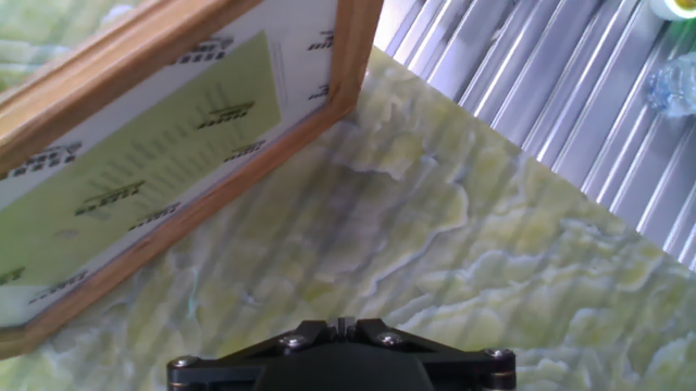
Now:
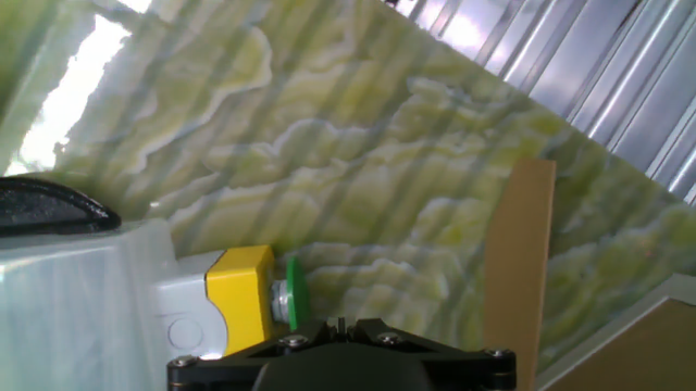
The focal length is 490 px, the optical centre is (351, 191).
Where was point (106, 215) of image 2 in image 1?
out of view
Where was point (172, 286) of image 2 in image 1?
out of view
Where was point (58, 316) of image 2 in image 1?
out of view
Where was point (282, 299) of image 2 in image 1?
out of view
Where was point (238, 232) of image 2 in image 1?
out of view
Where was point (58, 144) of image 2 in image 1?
out of view
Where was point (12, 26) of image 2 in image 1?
out of view
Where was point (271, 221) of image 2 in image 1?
out of view
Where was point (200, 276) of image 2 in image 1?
out of view
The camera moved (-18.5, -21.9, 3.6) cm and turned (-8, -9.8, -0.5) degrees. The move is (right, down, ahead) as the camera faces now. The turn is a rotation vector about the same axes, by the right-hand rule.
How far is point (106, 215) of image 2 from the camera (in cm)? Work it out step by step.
Match in image 1: out of view, so can't triangulate
Depth by eye: about 32.9 cm
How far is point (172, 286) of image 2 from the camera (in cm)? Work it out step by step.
Match in image 1: out of view, so can't triangulate
Depth by eye: about 30.1 cm
